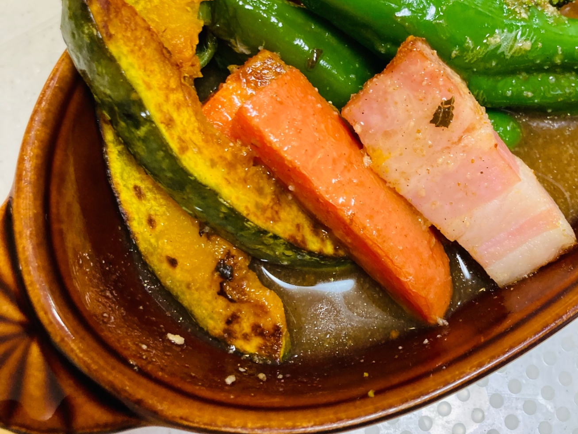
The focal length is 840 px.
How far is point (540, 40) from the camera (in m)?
0.192
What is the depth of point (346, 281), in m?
0.196
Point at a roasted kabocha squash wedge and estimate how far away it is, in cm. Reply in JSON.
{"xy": [181, 129], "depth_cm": 16.9}
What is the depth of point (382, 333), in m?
0.192
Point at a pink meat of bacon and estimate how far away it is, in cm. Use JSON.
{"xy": [455, 164], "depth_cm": 18.1}
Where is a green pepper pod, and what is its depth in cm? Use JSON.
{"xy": [290, 38], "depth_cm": 19.4}
